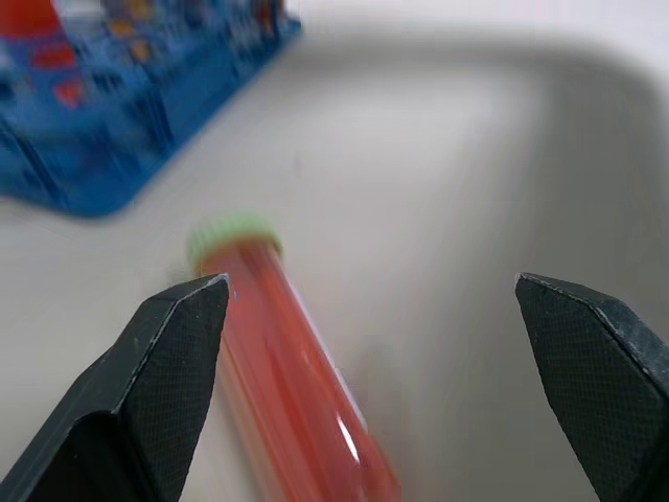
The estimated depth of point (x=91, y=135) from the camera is 168 millimeters.
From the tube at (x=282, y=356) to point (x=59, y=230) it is 131 millimeters.
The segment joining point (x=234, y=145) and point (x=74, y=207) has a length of 85 millimeters.
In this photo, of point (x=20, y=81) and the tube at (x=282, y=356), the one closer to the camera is the tube at (x=282, y=356).
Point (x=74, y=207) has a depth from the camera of 186 millimeters.
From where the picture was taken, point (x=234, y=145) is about 227 millimeters away.
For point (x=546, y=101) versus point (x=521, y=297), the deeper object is point (x=546, y=101).
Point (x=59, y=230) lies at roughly 183 millimeters from the camera.
